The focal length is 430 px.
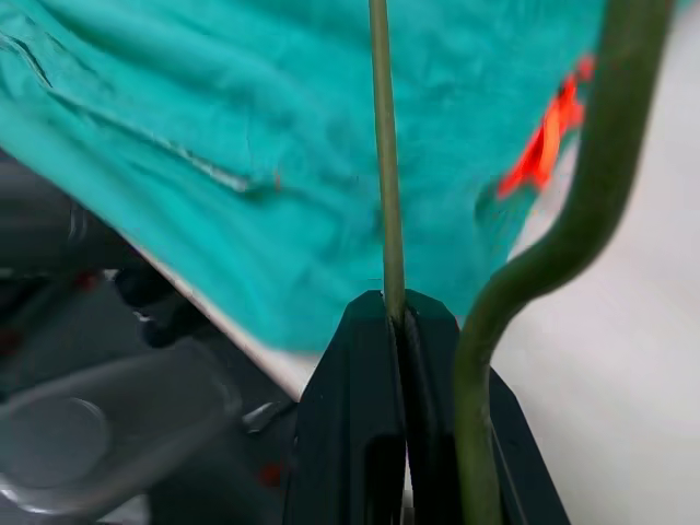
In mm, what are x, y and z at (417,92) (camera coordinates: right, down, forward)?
(28, -67, 168)

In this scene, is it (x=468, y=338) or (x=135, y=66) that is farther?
(x=135, y=66)

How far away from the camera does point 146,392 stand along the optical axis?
304 millimetres

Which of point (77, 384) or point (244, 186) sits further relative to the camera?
point (77, 384)

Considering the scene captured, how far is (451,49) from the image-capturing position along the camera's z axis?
167 mm

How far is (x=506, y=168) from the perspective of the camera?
15.8 cm

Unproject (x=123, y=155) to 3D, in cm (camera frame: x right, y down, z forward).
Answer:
(-9.7, -4.6, 18.6)

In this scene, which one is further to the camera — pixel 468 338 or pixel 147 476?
pixel 147 476

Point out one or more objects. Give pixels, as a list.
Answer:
- wire [382,163]

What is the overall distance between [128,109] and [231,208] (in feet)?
0.22

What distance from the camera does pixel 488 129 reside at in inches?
6.40

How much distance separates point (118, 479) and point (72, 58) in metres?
0.24

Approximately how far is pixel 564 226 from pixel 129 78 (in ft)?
0.66

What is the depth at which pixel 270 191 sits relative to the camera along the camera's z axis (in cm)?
16.9

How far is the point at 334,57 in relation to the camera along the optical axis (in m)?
0.17

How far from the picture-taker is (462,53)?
0.547ft

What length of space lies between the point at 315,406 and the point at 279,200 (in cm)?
11.7

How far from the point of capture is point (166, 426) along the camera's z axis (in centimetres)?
30.6
